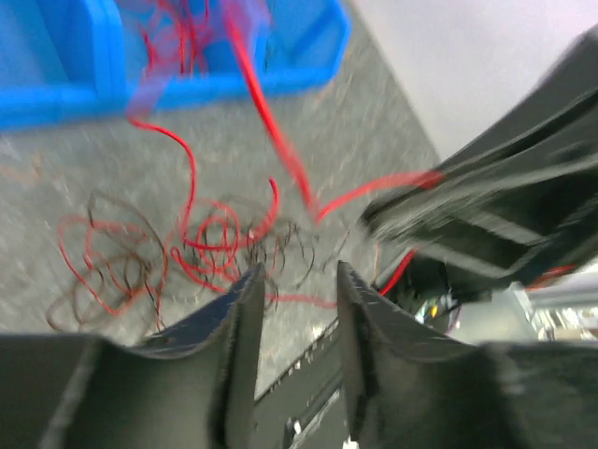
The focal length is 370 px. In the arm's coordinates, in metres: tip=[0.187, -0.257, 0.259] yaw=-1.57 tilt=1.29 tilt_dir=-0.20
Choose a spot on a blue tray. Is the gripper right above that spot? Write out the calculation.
Blue tray: at (71, 65)
Where the gripper would land: (152, 325)
Error right in the picture ≈ -0.110 m
Error up in the picture ≈ 0.225 m
Picture right, in the arm's axes = (cos(yaw), sin(yaw)) = (cos(-1.57), sin(-1.57)) = (0.001, -1.000)
Picture up, in the arm's axes = (-sin(yaw), cos(yaw)) = (1.000, 0.001)
Move = error right × picture right + error up × picture up = -0.110 × (0.001, -1.000) + 0.225 × (1.000, 0.001) = (0.225, 0.110) m
Target = tip + move = (0.187, -0.257) + (0.225, 0.110) = (0.412, -0.147) m
Distance to move = √(0.225² + 0.110²) = 0.250 m
Lined up (within 0.02 m)? 0.250 ≥ 0.02, so no
